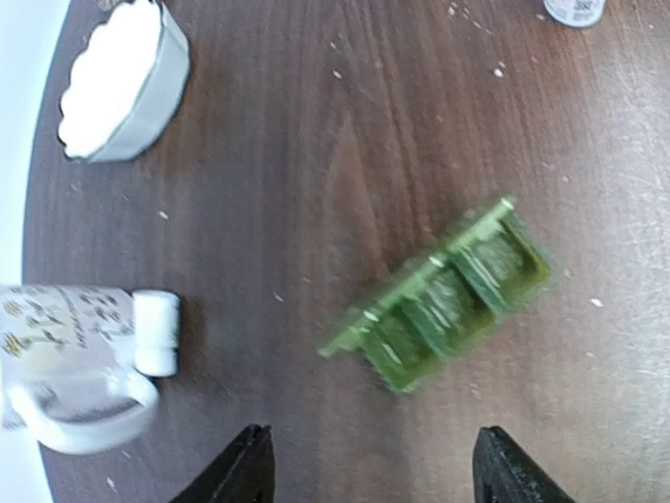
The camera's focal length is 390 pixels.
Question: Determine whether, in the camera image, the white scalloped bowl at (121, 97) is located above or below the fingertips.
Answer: Above.

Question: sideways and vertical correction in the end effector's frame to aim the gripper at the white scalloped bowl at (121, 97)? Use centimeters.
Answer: Left 17.2 cm and up 8.6 cm.

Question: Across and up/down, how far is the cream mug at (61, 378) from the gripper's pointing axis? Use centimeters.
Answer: Left 17.5 cm and down 5.0 cm.

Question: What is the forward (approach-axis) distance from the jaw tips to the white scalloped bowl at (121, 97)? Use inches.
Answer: 6.9 in.

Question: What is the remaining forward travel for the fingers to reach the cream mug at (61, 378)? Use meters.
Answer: 0.055 m.

